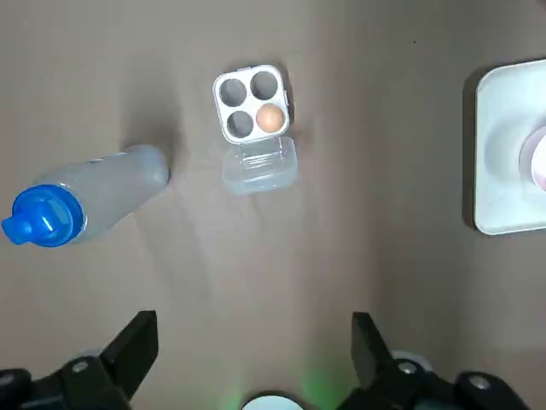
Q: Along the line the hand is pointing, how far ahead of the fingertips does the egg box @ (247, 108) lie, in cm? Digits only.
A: 36.1
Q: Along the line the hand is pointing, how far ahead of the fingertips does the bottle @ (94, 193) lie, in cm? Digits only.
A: 20.2
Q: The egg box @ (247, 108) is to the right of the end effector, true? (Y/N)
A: N.
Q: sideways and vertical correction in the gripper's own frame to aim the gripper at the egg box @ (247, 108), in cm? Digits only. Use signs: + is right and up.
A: -3.8, 15.8
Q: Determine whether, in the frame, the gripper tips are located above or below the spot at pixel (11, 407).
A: Above.
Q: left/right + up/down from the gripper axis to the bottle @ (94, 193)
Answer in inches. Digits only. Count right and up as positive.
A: -7.4, 1.7
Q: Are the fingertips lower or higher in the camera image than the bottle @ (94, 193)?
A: Lower.
